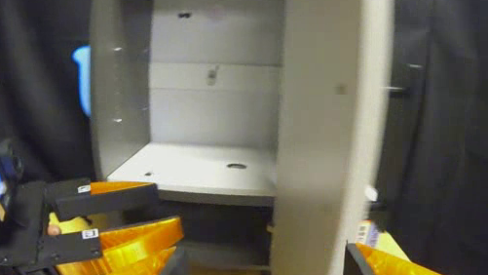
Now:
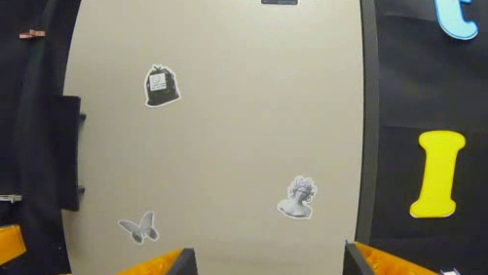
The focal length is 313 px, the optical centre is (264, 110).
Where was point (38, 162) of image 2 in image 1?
[0, 110]
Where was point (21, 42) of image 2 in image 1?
out of view
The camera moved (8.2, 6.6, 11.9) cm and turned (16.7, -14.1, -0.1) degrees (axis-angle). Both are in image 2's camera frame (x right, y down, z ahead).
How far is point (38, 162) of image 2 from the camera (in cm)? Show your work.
In image 1: (0, 110)
Lens distortion: too large to triangulate
Estimated depth ~ 93.4 cm
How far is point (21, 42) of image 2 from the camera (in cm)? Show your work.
In image 1: out of view, so can't triangulate
Estimated depth ~ 98.2 cm
